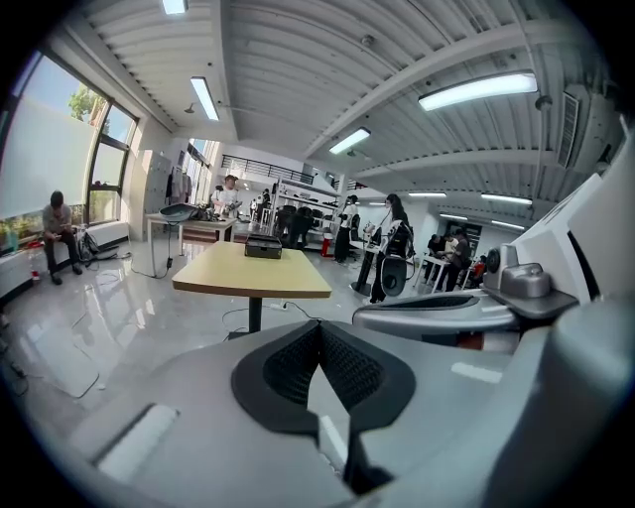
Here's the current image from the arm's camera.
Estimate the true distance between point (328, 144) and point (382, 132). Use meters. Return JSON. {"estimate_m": 8.31}
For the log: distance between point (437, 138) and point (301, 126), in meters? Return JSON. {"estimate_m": 16.78}
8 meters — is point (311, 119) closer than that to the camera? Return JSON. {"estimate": false}
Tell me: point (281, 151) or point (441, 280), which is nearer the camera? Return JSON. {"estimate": "point (441, 280)"}
